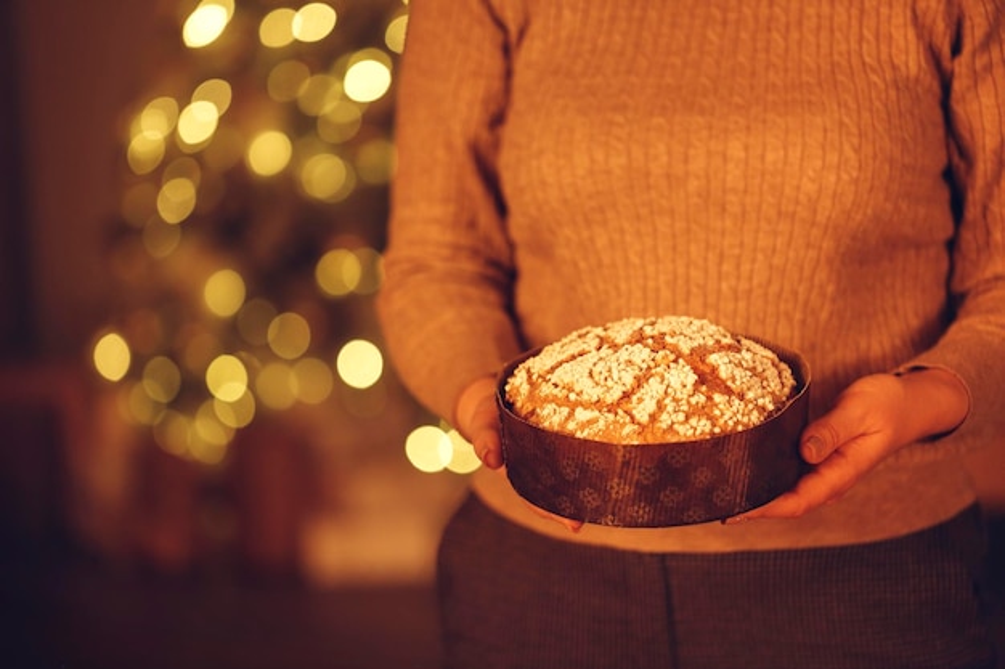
What is the distance between the camera and the baked cake at (649, 384)?
A) 209.4 cm B) 99.9 cm
Answer:
B
The brown paper baking mold at (657, 466) is how far from the camera?
A) 49.5 cm B) 94.4 cm C) 179.8 cm D) 342.8 cm
Answer:
B
What's the depth of the spot at (867, 358) in this frame?
A) 289.6 cm B) 179.3 cm C) 467.7 cm D) 111.0 cm
Answer:
D
depth of the spot at (715, 356)
A) 101.0 cm B) 151.8 cm
Answer:
A
